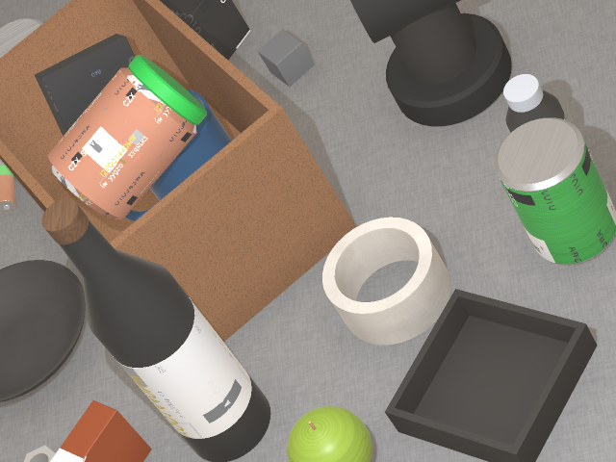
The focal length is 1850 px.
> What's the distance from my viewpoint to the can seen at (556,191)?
1.45 m
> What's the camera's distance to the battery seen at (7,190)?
1.84 m
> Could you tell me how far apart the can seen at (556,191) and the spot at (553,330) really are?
0.11 m
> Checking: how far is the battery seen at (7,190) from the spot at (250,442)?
0.45 m
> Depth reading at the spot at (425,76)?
1.66 m
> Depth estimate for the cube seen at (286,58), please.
1.77 m
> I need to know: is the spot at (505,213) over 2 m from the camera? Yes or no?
no
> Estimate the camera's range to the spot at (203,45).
1.61 m
